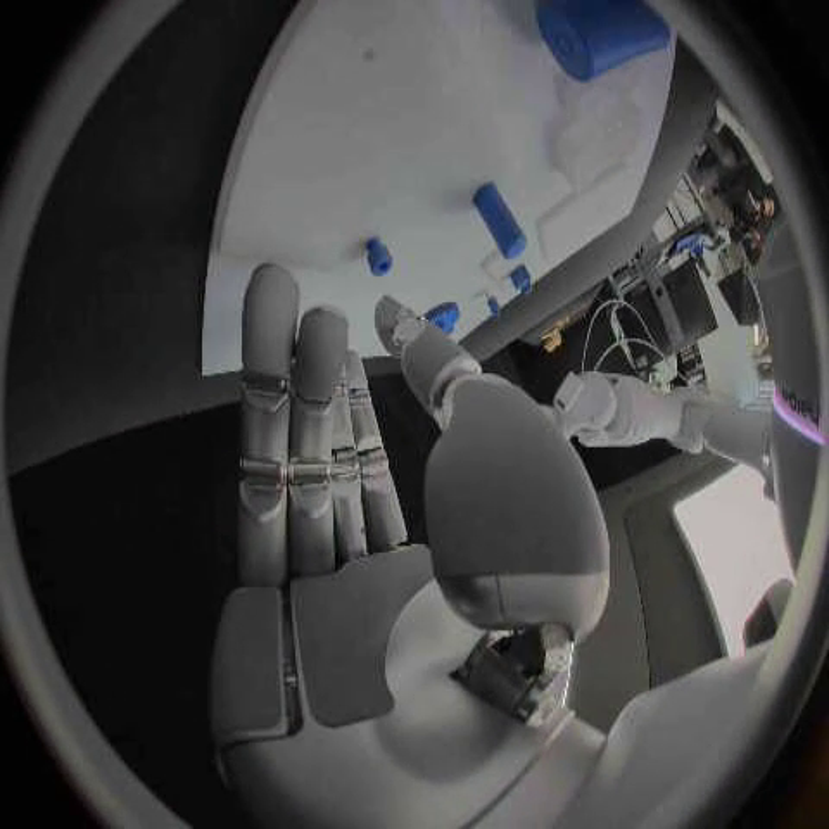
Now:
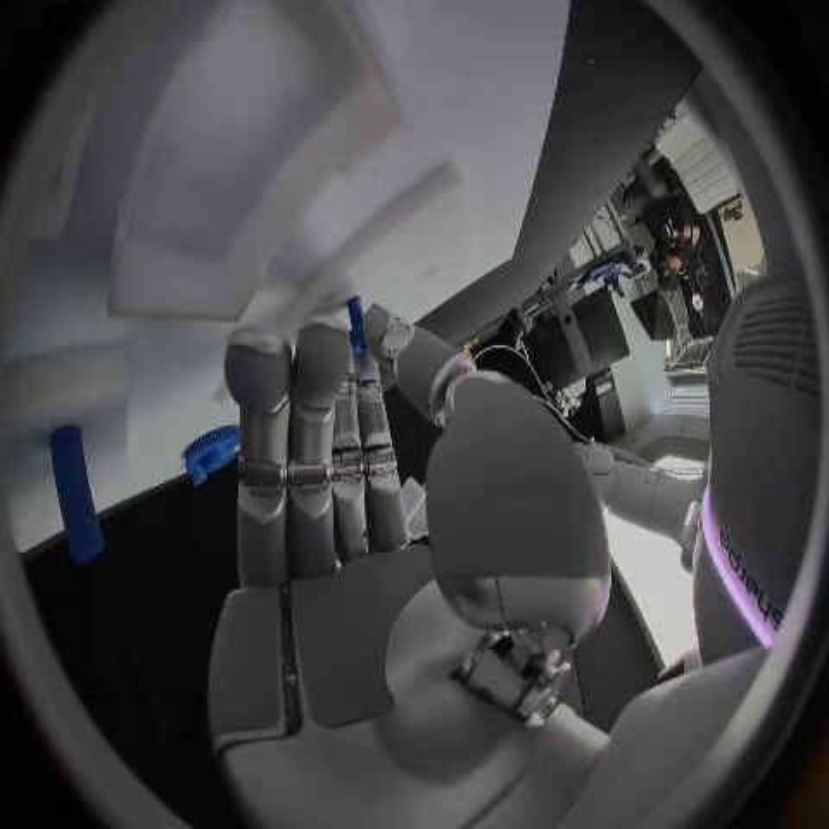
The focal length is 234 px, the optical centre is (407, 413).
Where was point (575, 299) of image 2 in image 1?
[665, 272]
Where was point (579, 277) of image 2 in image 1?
[666, 249]
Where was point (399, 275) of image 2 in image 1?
[590, 210]
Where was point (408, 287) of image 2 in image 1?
[587, 221]
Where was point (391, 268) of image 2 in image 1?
[590, 204]
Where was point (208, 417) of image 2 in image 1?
[465, 279]
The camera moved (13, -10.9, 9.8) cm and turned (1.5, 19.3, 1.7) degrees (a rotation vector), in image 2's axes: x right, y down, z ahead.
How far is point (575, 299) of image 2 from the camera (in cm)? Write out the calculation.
In image 1: (665, 272)
Lens distortion: too large to triangulate
Depth ≈ 91.5 cm
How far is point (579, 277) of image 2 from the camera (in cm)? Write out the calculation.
In image 1: (666, 249)
Lens distortion: too large to triangulate
Depth ≈ 81.1 cm
